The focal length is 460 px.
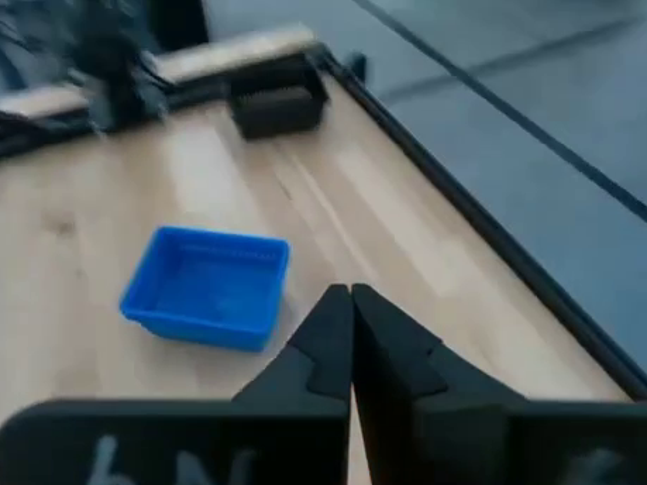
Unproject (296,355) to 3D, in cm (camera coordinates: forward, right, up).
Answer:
(7.1, -0.4, -1.8)

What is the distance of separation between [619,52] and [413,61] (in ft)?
3.883

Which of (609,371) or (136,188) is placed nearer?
(609,371)

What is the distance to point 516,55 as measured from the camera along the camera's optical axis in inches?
103.38

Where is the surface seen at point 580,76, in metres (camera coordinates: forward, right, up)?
(2.489, 1.374, 0.890)

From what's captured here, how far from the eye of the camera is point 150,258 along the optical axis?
483 millimetres

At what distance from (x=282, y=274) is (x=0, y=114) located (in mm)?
542

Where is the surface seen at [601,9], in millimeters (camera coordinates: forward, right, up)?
(3031, 1814, 1528)

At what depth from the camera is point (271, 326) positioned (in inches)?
16.82

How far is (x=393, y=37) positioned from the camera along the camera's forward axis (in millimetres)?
2773

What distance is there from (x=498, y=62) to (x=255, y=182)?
2375mm

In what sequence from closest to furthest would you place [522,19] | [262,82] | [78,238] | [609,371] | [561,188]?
1. [609,371]
2. [78,238]
3. [262,82]
4. [561,188]
5. [522,19]

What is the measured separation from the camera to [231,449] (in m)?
0.033

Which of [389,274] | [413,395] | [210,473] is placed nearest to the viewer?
[210,473]

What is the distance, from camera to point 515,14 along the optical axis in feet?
9.728

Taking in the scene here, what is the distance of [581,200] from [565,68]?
1.063 meters

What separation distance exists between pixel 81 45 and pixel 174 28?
74.16 inches

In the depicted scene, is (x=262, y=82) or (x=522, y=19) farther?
(x=522, y=19)

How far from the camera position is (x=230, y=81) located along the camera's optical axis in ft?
2.594

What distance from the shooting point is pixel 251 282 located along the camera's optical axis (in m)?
0.508

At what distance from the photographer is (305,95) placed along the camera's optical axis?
0.739 metres

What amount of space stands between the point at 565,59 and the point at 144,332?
285.6cm

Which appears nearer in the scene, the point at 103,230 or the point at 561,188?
the point at 103,230
